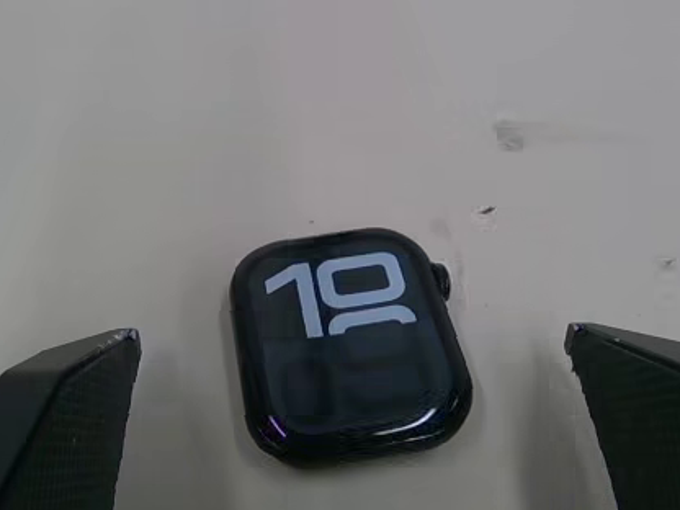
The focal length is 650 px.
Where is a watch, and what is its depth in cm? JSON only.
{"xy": [350, 340], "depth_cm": 10.3}
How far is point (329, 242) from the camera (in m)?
0.115
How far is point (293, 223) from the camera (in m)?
0.127
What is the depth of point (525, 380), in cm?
10.7
